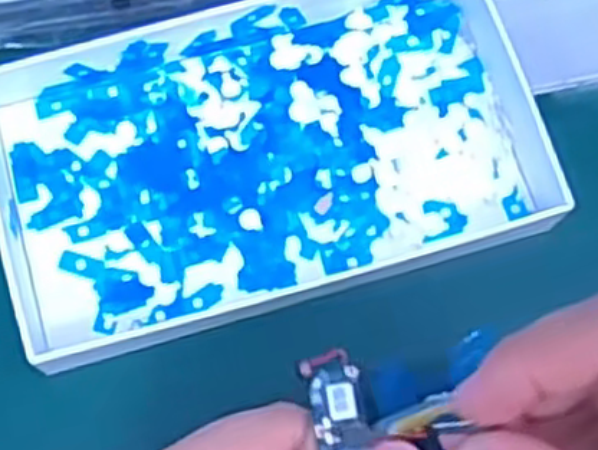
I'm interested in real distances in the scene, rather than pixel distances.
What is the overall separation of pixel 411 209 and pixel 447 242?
1.6 cm

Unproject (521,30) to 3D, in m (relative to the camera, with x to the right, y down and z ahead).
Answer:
(0.080, -0.070, 0.355)

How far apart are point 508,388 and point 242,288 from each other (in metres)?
0.130

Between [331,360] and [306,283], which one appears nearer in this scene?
[331,360]

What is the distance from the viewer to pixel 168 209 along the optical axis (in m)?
0.331

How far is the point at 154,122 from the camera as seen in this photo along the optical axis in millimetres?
338

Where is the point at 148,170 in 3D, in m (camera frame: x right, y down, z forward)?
(-0.051, -0.019, 0.334)

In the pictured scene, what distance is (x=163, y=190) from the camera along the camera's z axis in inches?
13.07

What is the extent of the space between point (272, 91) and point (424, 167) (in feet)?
0.192

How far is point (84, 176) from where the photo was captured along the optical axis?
1.093 feet

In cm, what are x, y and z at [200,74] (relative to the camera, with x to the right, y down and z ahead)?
(-3.5, -5.3, 34.2)

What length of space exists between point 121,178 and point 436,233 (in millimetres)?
108

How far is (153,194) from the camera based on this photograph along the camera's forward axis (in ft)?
1.089

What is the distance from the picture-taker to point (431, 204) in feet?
1.101

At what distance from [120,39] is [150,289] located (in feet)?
0.280

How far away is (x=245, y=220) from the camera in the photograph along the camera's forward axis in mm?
330

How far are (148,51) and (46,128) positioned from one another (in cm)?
4.4

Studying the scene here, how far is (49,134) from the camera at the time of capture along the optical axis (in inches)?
13.21

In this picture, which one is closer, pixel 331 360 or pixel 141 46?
pixel 331 360

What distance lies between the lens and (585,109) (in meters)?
0.354
